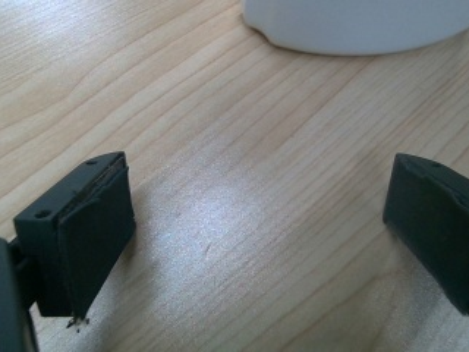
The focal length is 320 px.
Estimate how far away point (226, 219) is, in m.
0.102
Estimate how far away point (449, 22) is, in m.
0.132
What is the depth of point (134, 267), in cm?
9.6
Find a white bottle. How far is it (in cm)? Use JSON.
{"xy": [336, 27], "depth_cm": 12.6}
